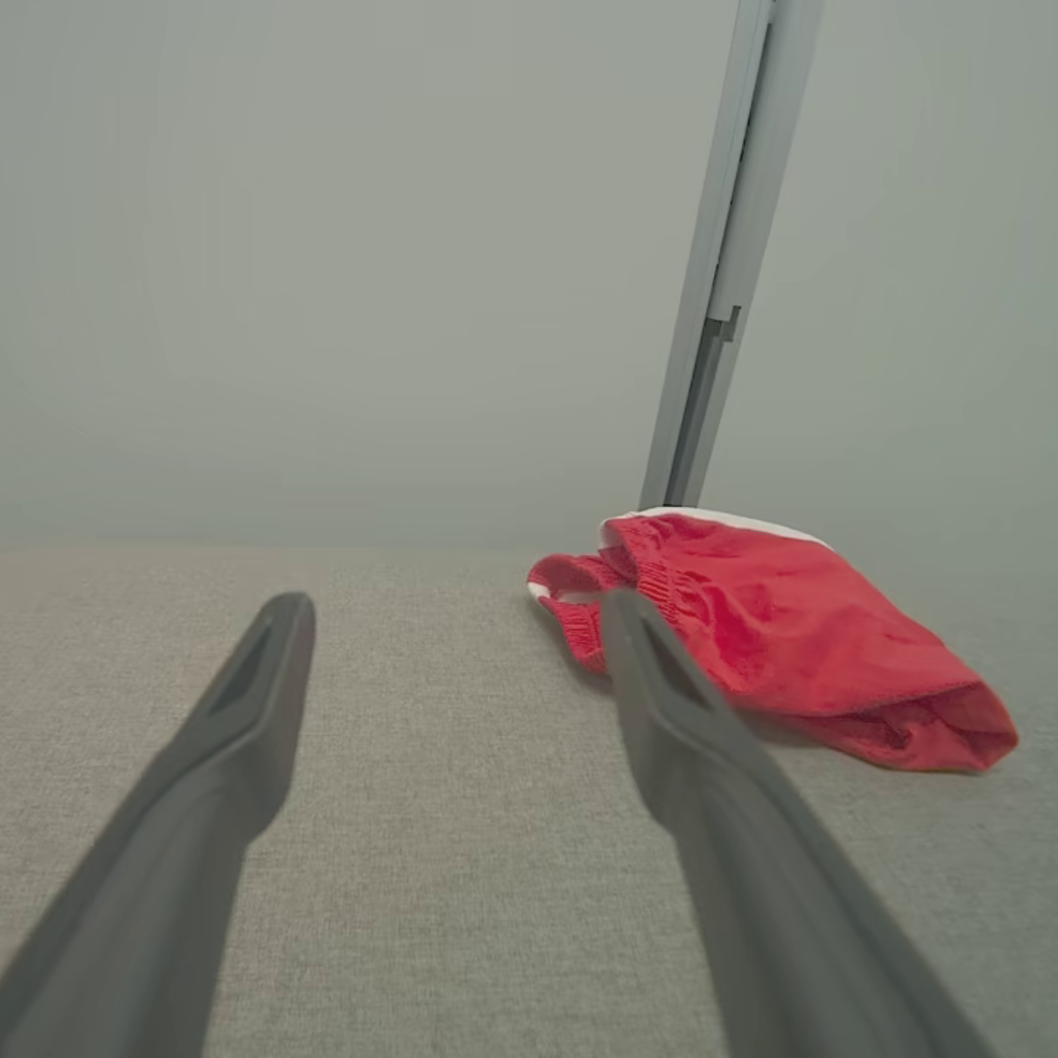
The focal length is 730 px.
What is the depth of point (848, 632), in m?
0.307
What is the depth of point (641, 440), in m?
0.730
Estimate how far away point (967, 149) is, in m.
0.641
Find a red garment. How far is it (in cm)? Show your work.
Location: (819, 659)
Edge pixels: (557, 555), (999, 700)
Span in the image = sqrt((999 - 557)^2 + (700 - 555)^2) = 465 px
Real span ≈ 20.1 cm
Depth = focal length * real span / span in the image = 730 * 20.1 / 465 = 31.6 cm
